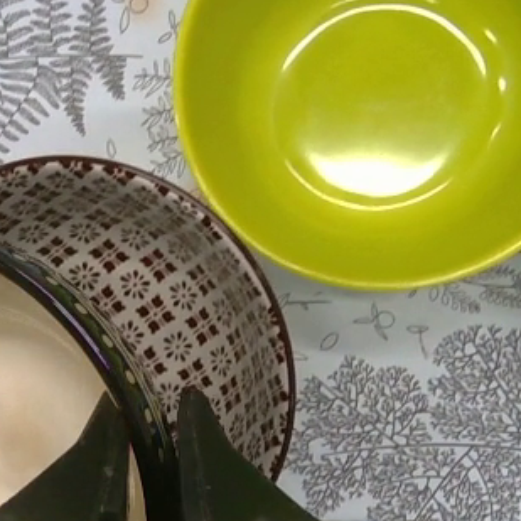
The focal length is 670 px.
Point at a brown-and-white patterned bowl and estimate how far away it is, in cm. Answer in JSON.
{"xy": [161, 267], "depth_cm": 15.0}
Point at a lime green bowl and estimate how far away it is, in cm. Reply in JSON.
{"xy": [405, 81], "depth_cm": 20.5}
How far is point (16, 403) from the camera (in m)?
0.172
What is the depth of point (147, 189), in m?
0.159
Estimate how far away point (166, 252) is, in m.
0.152
